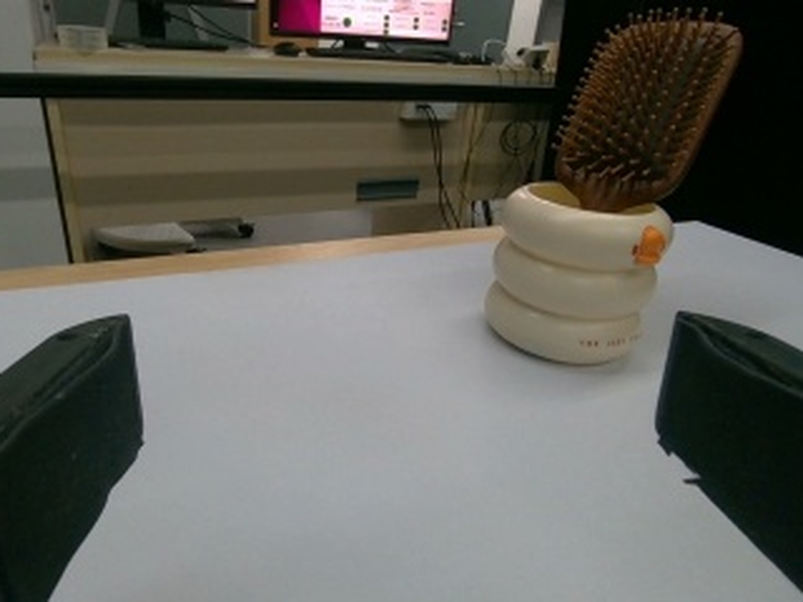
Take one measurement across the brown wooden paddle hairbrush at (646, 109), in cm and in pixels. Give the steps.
Actual size ≈ 8.3 cm
Edges: (583, 81), (702, 135)
Size in pixels = √((702 − 583)² + (135 − 81)²) = 131 px
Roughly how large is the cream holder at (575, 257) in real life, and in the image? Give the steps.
Actual size ≈ 9.6 cm
Edges: (495, 258), (652, 292)
Size in pixels = √((652 − 495)² + (292 − 258)²) = 161 px
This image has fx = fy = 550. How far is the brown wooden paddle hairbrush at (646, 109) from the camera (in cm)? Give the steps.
Depth = focal length × actual size / size in pixels = 550 × 8.3 / 131 = 34.8 cm
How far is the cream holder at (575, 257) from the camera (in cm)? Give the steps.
Depth = focal length × actual size / size in pixels = 550 × 9.6 / 161 = 32.8 cm
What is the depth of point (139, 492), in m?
0.236
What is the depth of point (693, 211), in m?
1.124
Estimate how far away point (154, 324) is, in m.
0.370
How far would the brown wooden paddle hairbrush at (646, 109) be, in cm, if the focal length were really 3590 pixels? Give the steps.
Depth = focal length × actual size / size in pixels = 3590 × 8.3 / 131 = 227.5 cm
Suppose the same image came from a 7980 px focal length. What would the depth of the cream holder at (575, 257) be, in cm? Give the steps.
Depth = focal length × actual size / size in pixels = 7980 × 9.6 / 161 = 475.8 cm
